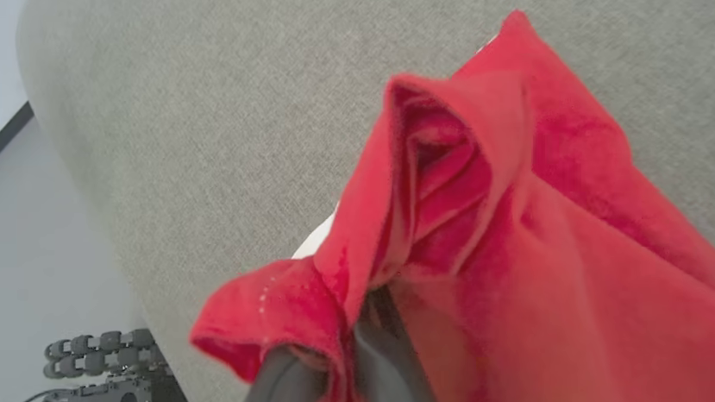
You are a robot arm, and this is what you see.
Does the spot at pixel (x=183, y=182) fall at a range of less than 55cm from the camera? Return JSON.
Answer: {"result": true}
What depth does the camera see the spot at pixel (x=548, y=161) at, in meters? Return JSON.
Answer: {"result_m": 0.173}
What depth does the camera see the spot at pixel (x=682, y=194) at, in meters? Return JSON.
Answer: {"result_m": 0.162}
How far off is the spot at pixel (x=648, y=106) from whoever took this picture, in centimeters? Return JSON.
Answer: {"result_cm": 17.3}
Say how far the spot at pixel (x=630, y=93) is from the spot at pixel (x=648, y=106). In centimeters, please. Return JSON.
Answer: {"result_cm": 0.8}
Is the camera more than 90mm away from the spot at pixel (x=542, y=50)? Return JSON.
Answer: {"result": true}
